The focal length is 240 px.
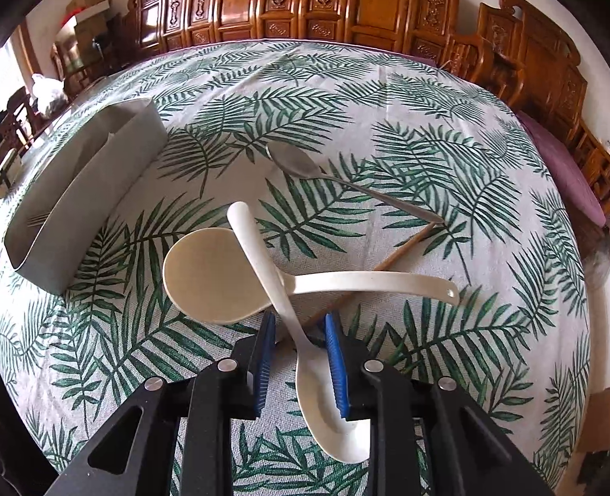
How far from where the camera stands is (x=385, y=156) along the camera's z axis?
0.649 feet

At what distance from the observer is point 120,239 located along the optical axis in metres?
0.155

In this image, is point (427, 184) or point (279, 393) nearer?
point (279, 393)

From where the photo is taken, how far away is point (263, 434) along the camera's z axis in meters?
0.097

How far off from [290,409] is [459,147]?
28.9 centimetres

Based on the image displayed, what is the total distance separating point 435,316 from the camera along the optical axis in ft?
0.423

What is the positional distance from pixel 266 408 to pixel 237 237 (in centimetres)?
9.3

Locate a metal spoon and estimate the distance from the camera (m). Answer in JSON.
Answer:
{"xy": [298, 163], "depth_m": 0.189}

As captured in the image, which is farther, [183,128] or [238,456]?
[183,128]

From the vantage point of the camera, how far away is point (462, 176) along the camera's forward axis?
0.632 feet

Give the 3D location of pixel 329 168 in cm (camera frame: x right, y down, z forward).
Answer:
(1.9, -6.4, 18.7)

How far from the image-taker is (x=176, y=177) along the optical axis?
0.186 m

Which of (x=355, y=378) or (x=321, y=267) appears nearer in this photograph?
(x=355, y=378)

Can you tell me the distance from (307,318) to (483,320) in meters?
0.119

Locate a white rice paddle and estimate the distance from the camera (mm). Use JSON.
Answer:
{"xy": [210, 275], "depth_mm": 119}

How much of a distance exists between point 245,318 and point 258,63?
423mm

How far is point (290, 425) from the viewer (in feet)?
0.328

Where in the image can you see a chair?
(12, 123)

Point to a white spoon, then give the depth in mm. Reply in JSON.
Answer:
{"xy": [286, 305], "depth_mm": 121}

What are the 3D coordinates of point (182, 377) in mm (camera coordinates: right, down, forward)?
(-69, 72, 110)

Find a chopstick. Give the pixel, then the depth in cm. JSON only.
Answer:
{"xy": [405, 250], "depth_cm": 15.0}

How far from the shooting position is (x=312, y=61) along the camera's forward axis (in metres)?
0.335
